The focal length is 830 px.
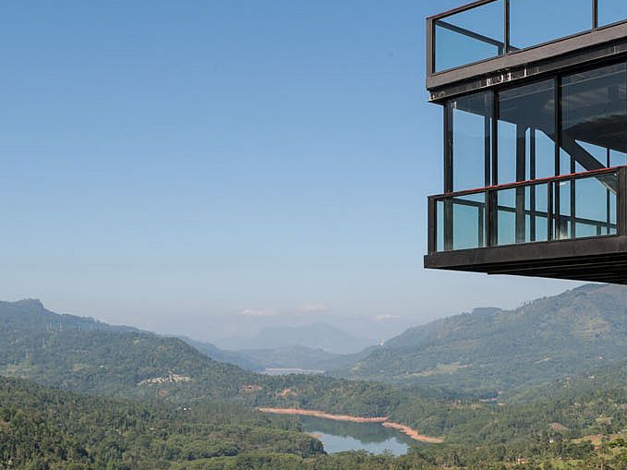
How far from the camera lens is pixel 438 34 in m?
13.2

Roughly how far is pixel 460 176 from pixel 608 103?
231 centimetres

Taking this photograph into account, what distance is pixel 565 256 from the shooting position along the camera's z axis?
11128 millimetres

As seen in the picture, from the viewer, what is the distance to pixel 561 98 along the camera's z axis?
12.0m

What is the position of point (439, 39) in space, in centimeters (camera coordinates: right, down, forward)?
(197, -306, 1314)

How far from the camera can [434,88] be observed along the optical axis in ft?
42.7

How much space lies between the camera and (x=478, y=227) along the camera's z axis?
482 inches

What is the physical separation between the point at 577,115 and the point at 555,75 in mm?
664

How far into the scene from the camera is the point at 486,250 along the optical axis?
39.3ft

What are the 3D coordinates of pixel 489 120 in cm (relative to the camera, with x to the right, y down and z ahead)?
(267, -172, 1260)

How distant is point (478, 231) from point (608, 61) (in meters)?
2.90

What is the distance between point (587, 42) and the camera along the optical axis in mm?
11466

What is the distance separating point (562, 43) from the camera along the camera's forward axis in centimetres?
1174

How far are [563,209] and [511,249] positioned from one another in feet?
2.96

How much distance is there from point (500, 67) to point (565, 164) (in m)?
1.75

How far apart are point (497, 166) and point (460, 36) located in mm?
2162

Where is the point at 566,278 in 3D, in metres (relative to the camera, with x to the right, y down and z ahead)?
(4.16, 0.72, 13.60)

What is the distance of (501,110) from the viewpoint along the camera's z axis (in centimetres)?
1257
